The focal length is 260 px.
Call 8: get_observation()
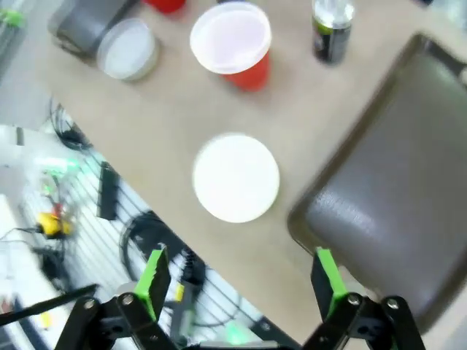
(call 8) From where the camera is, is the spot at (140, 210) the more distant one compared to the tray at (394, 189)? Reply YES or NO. YES
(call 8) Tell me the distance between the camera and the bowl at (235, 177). 34.7 cm
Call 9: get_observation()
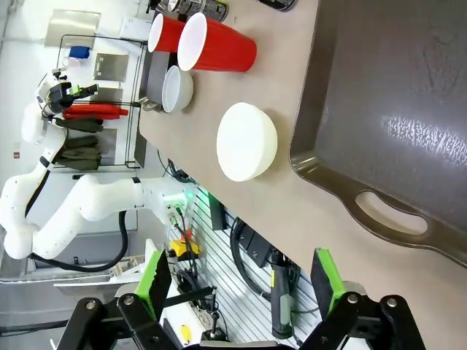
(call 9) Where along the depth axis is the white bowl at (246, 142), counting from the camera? 36.1 cm
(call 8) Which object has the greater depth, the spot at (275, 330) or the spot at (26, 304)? The spot at (26, 304)
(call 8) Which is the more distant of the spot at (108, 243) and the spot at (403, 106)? The spot at (108, 243)
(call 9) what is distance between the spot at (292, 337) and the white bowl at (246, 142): 47.9 cm
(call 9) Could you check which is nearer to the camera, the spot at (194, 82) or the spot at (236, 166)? The spot at (236, 166)
